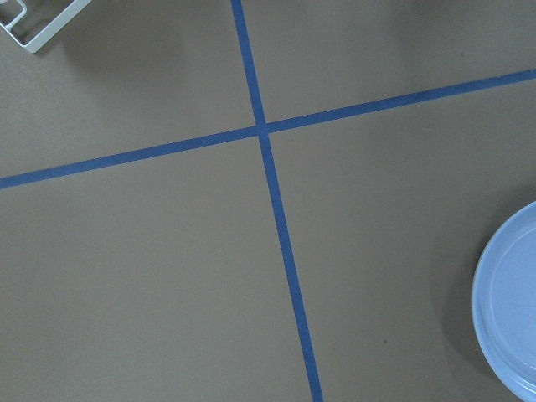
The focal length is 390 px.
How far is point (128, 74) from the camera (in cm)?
37.3
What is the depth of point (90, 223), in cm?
36.8
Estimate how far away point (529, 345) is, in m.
0.362
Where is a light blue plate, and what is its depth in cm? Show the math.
Pixel: (505, 276)
Edge pixels: (504, 224), (504, 382)
Size in pixels = 382 − 224 = 158 px
Actual size ≈ 14.4 cm
Distance from the camera = focal length × actual size ÷ size in pixels = 390 × 14.4 ÷ 158 = 35.5 cm
